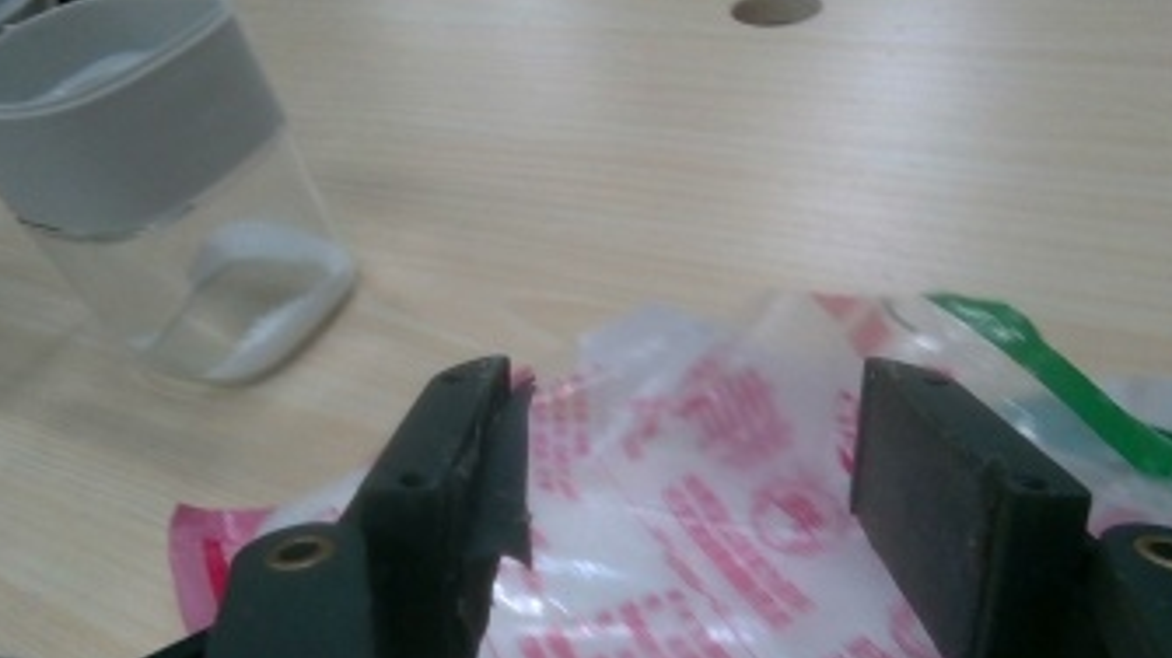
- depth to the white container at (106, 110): 192 mm.
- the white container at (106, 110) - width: 83 mm.
